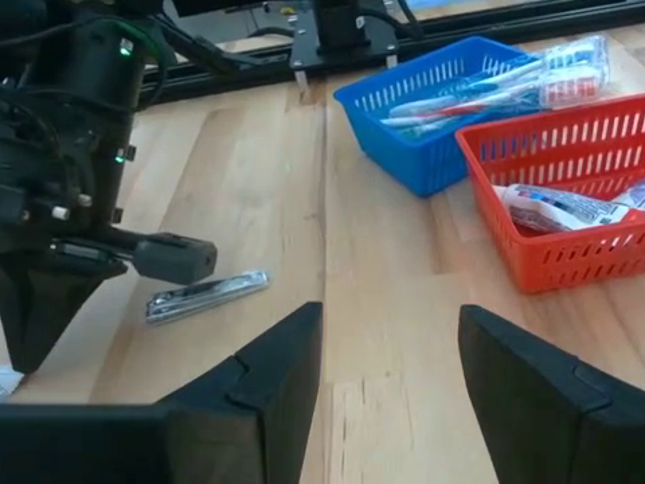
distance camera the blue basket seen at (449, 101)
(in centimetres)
32.4 centimetres
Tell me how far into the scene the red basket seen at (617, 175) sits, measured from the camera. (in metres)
0.297 metres
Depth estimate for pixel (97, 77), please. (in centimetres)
23.8 centimetres
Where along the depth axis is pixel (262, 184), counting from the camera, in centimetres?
38.4 centimetres
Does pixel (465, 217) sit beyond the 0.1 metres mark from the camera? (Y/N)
Y
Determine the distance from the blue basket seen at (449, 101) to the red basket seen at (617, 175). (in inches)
5.2 inches
